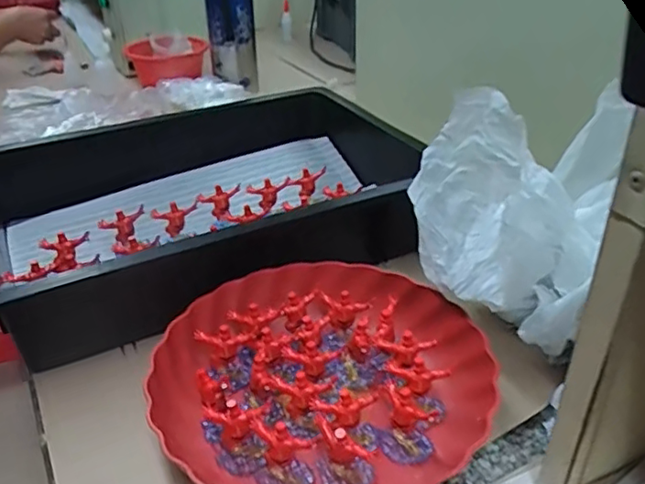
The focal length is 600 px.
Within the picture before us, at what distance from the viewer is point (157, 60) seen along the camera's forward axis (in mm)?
946

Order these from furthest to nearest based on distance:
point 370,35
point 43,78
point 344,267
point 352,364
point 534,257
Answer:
point 43,78
point 370,35
point 344,267
point 352,364
point 534,257

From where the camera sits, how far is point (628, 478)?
15.17 inches

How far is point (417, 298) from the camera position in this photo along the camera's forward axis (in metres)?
0.51

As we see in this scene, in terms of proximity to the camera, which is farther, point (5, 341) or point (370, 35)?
point (5, 341)

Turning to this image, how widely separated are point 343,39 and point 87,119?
615 millimetres

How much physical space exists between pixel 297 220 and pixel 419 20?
54.4 centimetres

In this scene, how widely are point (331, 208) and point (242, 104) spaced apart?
0.29 m

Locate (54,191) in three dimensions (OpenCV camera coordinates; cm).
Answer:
(-36.1, -6.9, 80.5)

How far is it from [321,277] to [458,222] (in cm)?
12.9

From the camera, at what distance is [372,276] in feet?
1.69

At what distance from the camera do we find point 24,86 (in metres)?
1.04

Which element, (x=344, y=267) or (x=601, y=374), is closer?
(x=601, y=374)

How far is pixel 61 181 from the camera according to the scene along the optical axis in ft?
2.56

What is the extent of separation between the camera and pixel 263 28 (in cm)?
126.0

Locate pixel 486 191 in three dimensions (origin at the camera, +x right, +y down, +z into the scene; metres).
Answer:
(0.132, -0.041, 0.489)

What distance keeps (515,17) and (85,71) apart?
77.8 cm

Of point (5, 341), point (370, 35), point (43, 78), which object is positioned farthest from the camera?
point (5, 341)

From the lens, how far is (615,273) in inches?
11.46

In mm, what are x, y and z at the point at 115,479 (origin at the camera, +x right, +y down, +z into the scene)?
(-167, 192, 482)

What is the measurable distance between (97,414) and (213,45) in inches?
24.84

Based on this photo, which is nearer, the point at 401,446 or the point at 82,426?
the point at 401,446

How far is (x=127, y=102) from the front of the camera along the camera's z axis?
0.87 m
